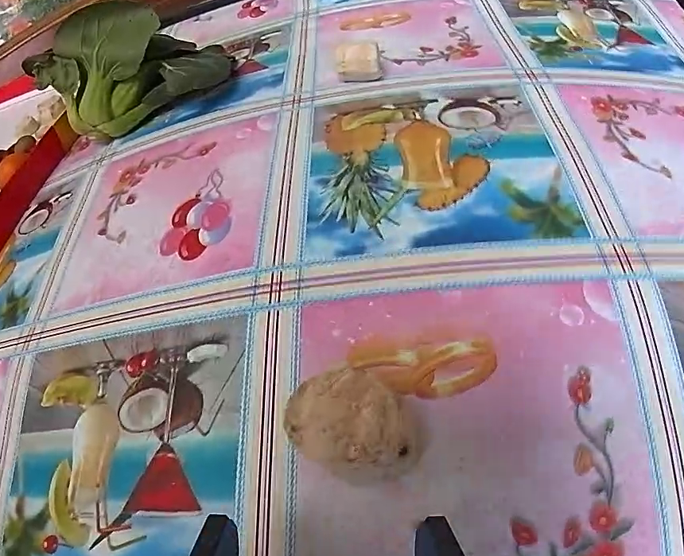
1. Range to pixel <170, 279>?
22.5 cm.
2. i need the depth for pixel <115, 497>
16.3 cm.
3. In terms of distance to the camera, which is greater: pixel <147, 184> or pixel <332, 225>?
Pixel <147, 184>.
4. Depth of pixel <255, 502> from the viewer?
15.2 cm.
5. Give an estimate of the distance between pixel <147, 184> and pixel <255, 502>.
20.7 cm.
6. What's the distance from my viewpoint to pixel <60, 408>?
19.5 cm.
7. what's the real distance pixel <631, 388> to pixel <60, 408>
24.0 cm.
